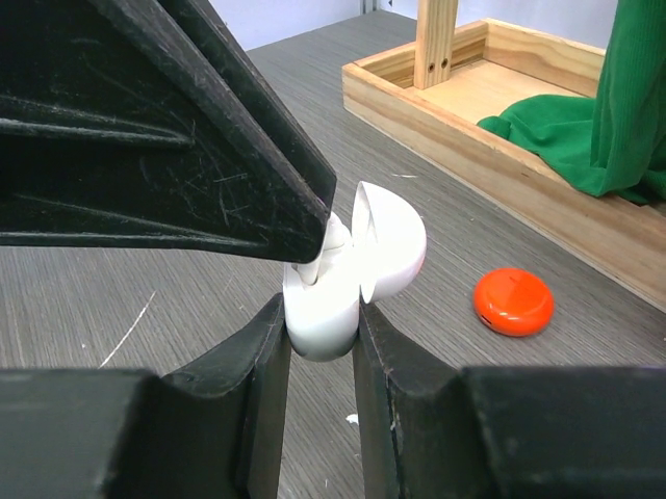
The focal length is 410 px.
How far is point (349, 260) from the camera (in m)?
0.114
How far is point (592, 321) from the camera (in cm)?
26.7
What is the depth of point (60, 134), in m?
0.072
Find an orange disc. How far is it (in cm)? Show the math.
Pixel: (514, 304)
Edges: (474, 302), (554, 302)
Size in pixels = 554 - 474 = 80 px
True size ≈ 4.9 cm
Distance from the camera = focal length * true size / size in pixels = 410 * 4.9 / 80 = 25.1 cm
